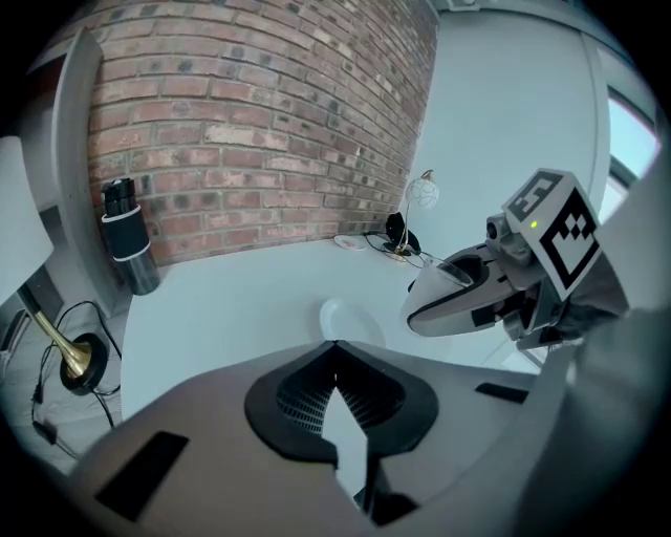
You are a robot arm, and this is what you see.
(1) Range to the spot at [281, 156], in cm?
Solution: 40.6 cm
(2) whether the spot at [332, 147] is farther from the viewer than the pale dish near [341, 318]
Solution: yes
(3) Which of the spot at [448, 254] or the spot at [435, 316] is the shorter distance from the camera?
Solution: the spot at [435, 316]
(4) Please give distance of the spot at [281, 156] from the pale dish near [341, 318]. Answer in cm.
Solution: 48.1 cm
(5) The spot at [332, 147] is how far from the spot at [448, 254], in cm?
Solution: 89.6 cm
